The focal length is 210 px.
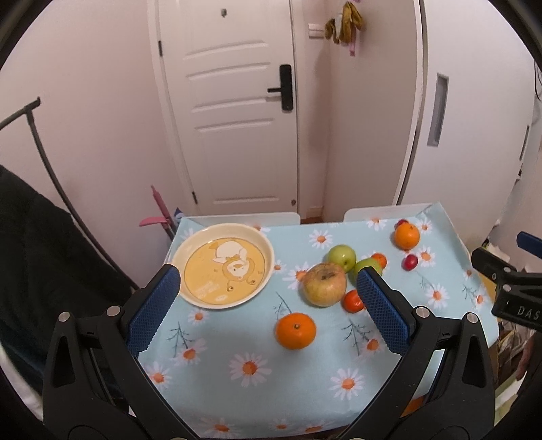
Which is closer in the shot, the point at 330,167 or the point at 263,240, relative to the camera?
the point at 263,240

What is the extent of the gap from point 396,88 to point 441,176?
297 millimetres

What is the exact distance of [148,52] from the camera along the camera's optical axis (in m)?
0.801

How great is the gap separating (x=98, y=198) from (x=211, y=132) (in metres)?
0.783

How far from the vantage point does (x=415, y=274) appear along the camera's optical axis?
13.04 inches

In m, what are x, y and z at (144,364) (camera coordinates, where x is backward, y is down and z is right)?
(-0.226, 0.263, -0.211)

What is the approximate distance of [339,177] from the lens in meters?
1.074

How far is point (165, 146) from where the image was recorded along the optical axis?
114.8cm

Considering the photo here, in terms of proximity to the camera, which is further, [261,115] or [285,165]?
[285,165]

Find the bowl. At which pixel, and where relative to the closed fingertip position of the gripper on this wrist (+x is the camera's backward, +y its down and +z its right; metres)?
(268, 252), offset (-0.258, 0.051, -0.003)

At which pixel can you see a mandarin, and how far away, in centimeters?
[295,331], 24.9 centimeters

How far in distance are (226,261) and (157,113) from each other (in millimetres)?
1081

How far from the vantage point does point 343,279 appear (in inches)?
11.48

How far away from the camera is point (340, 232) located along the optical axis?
44.7 centimetres

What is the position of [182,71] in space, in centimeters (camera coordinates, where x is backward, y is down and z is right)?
(-93.5, -78.1, -50.4)

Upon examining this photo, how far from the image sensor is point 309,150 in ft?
4.140

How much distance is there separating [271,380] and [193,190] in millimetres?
1391

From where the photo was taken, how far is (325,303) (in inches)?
11.34

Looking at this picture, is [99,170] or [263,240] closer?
[263,240]
